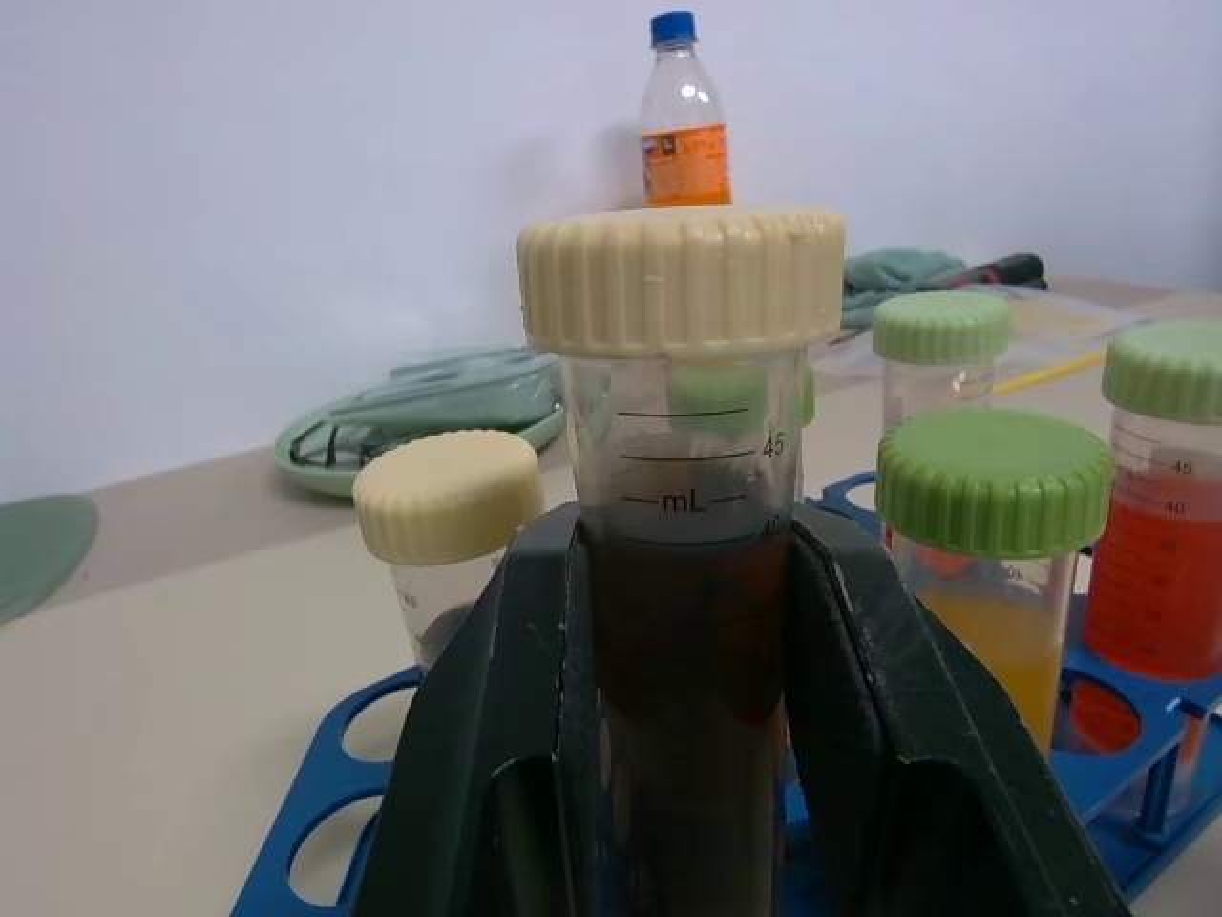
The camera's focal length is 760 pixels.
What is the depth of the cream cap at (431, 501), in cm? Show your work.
Physical size: about 3.7 cm
Edges: (359, 520), (539, 475)
Size in the image = sqrt((539 - 359)^2 + (520 - 475)^2) = 186 px
Distance = focal length * physical size / size in the image = 760 * 3.7 / 186 = 15.1 cm
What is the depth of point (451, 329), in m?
0.58
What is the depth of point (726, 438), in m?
0.08
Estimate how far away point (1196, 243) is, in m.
0.87
